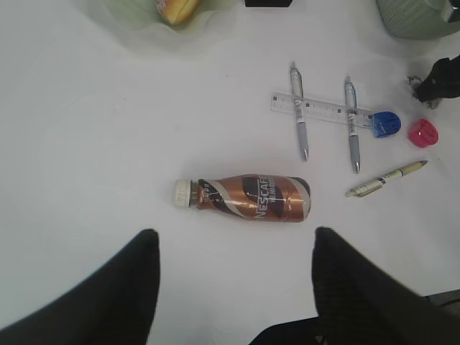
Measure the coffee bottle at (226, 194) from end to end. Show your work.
Real span: about 16.3 cm
Edges: (174, 191), (310, 201)
Span in pixels = sqrt((310 - 174)^2 + (201 - 191)^2) = 136 px
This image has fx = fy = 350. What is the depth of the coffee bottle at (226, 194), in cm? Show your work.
Distance = focal length * real span / span in pixels = 350 * 16.3 / 136 = 41.9 cm
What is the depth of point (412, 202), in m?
0.521
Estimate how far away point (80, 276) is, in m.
0.403
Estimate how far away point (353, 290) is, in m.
0.087
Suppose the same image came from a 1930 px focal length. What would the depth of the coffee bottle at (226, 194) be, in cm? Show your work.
Distance = focal length * real span / span in pixels = 1930 * 16.3 / 136 = 231.3 cm
